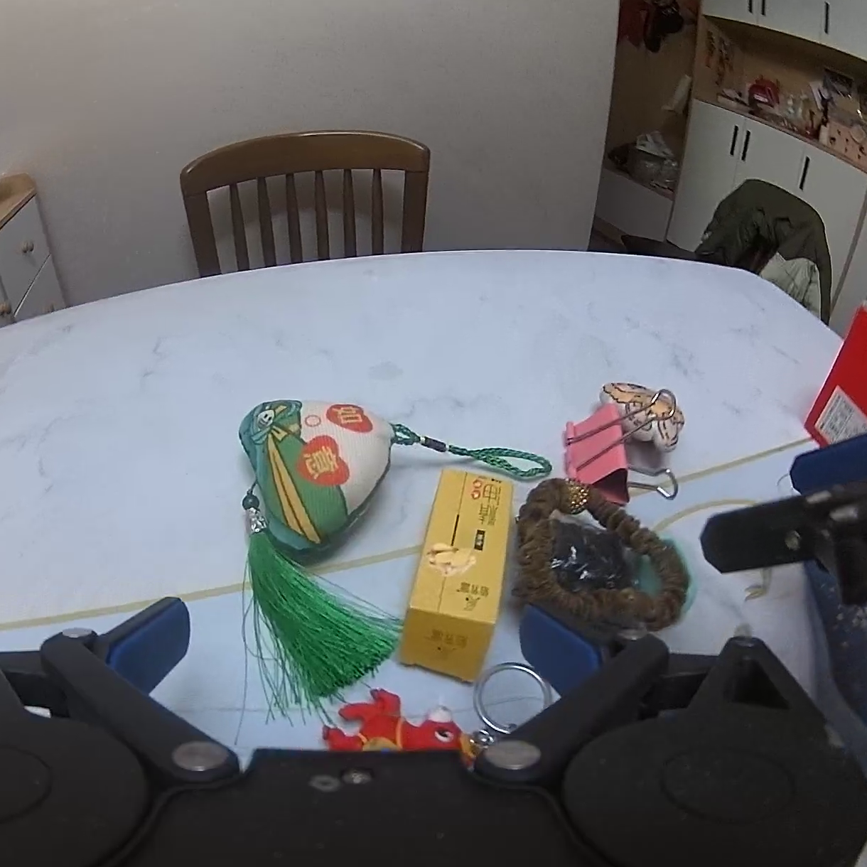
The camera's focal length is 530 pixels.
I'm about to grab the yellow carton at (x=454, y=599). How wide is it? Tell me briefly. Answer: Width-wise, the yellow carton at (x=454, y=599) comes in at 3.0 cm.
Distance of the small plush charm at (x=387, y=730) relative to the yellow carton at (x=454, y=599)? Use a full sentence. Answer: Taking depth into account, the yellow carton at (x=454, y=599) and the small plush charm at (x=387, y=730) are 5.0 cm apart.
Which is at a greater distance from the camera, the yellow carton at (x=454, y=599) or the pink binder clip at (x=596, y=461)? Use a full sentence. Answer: Seen from the camera, of the yellow carton at (x=454, y=599) and the pink binder clip at (x=596, y=461) the further one is the pink binder clip.
